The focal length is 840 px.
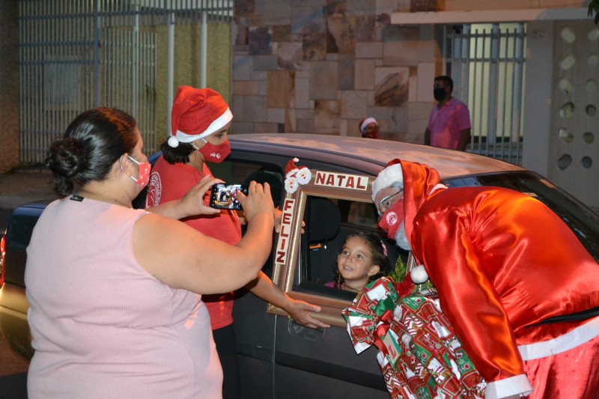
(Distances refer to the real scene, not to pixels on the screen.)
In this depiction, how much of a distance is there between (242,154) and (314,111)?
8390mm

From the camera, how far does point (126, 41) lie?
49.7ft

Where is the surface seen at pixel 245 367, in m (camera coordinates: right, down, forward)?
(-0.24, 0.76, 3.78)

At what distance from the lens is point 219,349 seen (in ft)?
11.8

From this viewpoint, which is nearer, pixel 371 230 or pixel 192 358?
pixel 192 358

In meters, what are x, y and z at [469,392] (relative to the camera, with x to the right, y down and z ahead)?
(0.55, 0.63, 2.71)

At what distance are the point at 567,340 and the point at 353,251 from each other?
141 centimetres

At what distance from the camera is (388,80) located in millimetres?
11742

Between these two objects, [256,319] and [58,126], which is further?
[58,126]

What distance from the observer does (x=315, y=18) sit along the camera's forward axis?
40.1ft

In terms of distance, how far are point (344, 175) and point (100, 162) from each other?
4.36ft

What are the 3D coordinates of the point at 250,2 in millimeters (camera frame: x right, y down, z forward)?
(-754, -3026, 12867)

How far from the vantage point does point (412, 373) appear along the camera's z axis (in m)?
2.89

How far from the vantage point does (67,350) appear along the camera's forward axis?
2.44m

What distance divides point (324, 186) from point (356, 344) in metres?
0.79

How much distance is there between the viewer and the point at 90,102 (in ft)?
51.5

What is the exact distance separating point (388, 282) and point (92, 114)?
49.1 inches

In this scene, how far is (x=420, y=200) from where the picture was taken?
2914 mm

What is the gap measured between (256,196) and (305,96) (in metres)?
9.85

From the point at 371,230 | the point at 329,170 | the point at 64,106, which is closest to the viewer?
the point at 329,170

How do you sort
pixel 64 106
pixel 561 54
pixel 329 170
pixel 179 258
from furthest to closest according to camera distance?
pixel 64 106 → pixel 561 54 → pixel 329 170 → pixel 179 258

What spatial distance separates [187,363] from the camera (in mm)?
2508

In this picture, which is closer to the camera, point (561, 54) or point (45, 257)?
point (45, 257)
